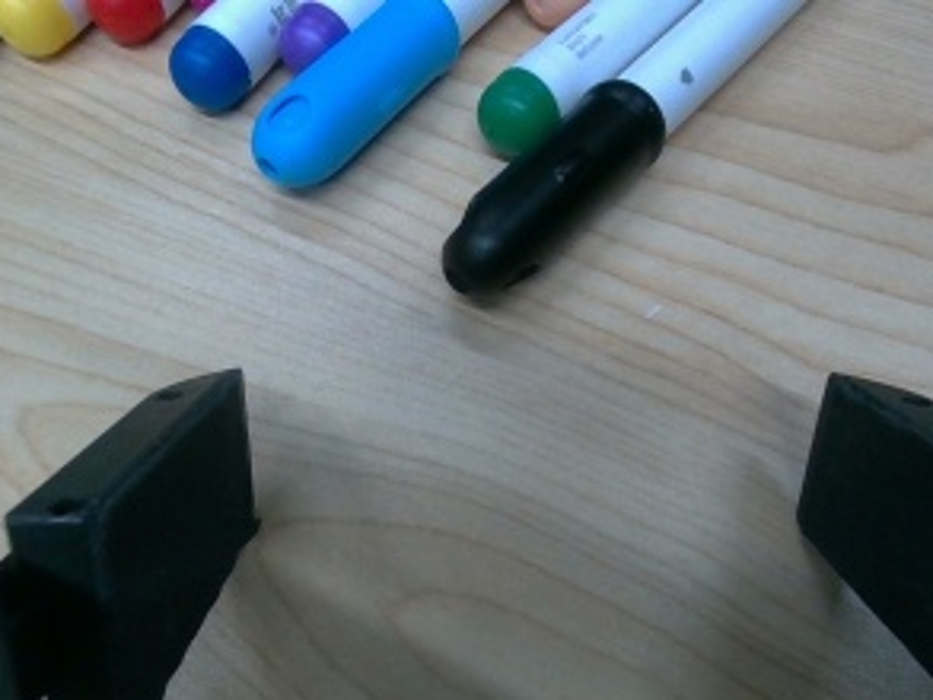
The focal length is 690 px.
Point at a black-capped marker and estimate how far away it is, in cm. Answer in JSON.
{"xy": [520, 214], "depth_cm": 10.8}
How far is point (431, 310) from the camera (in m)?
0.118
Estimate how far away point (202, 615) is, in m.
0.077
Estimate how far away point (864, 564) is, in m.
0.078
